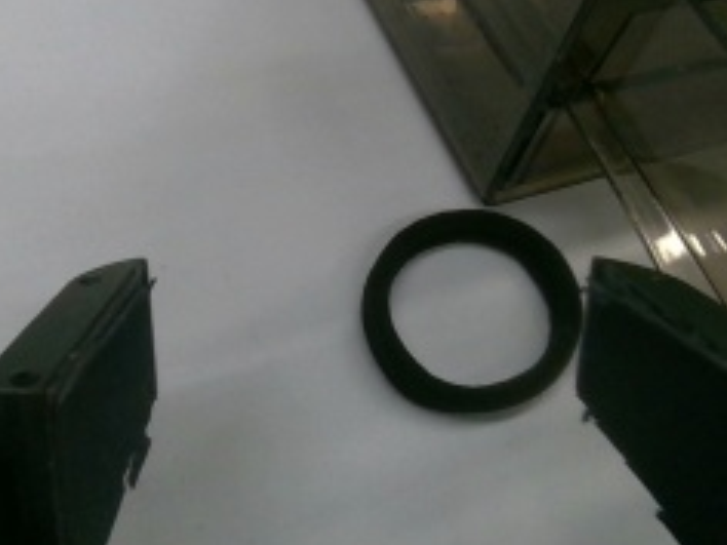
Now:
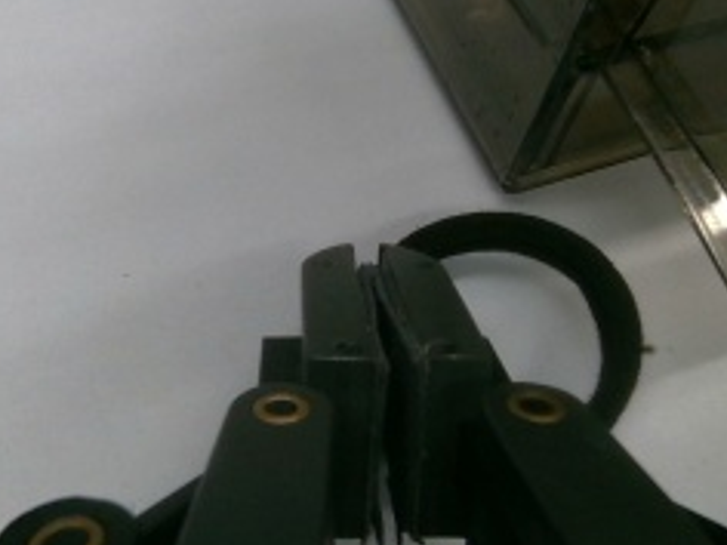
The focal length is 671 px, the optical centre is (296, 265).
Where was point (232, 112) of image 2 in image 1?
[251, 131]
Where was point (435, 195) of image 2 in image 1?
[425, 206]
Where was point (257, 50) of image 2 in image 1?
[271, 79]
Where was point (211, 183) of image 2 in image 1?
[234, 191]
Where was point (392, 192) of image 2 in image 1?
[389, 203]
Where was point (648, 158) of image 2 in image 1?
[603, 180]
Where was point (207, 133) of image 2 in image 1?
[230, 149]
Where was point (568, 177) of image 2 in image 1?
[535, 194]
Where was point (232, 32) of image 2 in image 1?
[249, 62]
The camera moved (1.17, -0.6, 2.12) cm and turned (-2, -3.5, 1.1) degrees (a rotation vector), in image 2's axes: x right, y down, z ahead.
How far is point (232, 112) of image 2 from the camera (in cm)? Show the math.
In image 1: (251, 131)
Lens distortion: small
With the camera's turn undone = (251, 131) rotated by (2, 3.5, -1.1) degrees = (289, 107)
Disparity in x = 289 − 232 = 57 px
Pixels from centre = 289 − 296 = -7 px
Depth = (focal length × move right − pixels from centre × move ahead) ÷ disparity = (671 × 1.17 − (-7) × 2.12) ÷ 57 = (785.07 − (-14.84)) ÷ 57 = 799.91 ÷ 57 = 14.0 cm
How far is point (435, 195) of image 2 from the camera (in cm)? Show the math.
In image 1: (425, 206)
Lens distortion: small
With the camera's turn undone = (425, 206) rotated by (2, 3.5, -1.1) degrees = (467, 178)
Disparity in x = 467 − 435 = 32 px
Pixels from centre = 467 − 296 = 171 px
Depth = (focal length × move right − pixels from centre × move ahead) ÷ disparity = (671 × 1.17 − 171 × 2.12) ÷ 32 = (785.07 − 362.52) ÷ 32 = 422.55 ÷ 32 = 13.2 cm
